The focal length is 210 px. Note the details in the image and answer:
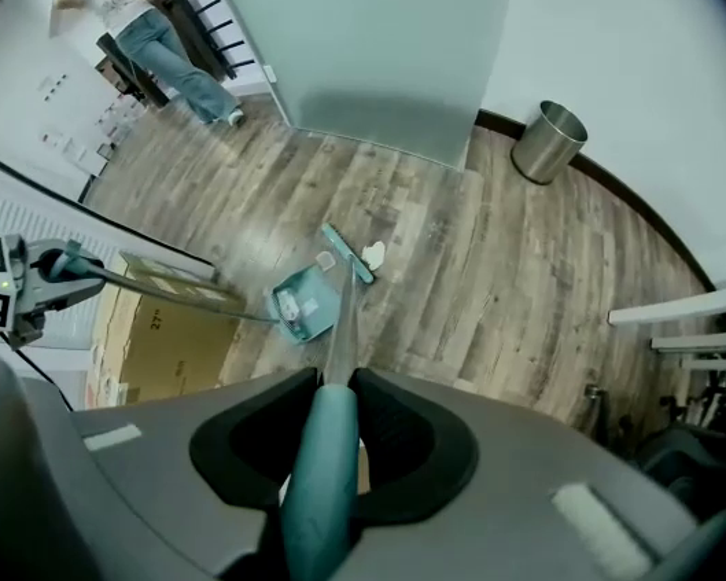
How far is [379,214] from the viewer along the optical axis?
770 mm

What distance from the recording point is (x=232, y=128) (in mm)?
950

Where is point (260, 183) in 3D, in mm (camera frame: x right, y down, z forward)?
(-498, -522, 849)

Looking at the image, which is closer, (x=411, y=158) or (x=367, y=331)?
(x=367, y=331)

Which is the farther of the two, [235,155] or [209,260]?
[235,155]

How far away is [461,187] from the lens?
2.482 ft

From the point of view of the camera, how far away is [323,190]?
2.652 feet

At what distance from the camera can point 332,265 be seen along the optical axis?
29.74 inches

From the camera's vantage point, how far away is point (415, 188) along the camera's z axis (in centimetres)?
77.3

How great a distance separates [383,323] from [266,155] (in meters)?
1.007

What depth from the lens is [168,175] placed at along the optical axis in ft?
3.153

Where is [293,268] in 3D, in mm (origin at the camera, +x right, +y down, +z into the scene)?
(-273, -84, 771)

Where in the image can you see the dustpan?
[306, 305]

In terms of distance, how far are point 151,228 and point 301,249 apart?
1.149 m

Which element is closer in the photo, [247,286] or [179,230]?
[247,286]

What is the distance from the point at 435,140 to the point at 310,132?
63.9 centimetres

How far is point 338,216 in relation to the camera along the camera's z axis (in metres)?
0.784

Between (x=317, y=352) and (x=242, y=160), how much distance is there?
3.541 ft
